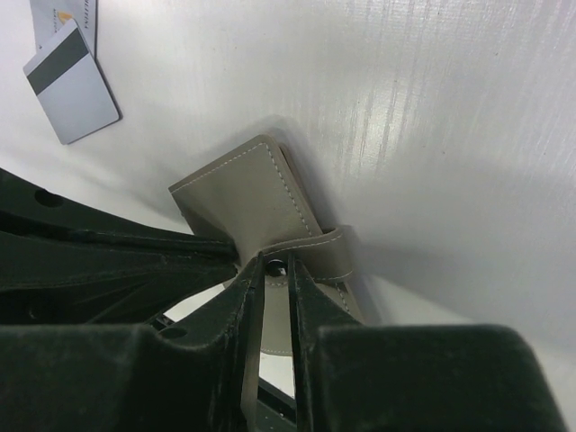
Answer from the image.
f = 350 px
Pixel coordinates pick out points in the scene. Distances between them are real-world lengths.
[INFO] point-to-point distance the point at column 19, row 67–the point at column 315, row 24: 23.1 cm.
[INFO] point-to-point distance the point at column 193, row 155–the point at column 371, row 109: 9.8 cm.
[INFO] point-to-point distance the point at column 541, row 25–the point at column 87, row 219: 15.6 cm.
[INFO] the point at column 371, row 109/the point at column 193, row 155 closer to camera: The point at column 371, row 109.
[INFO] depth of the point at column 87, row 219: 13.5 cm.
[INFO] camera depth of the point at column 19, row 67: 23.8 cm.
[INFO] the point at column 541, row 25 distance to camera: 8.6 cm.
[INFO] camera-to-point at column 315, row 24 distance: 11.6 cm.
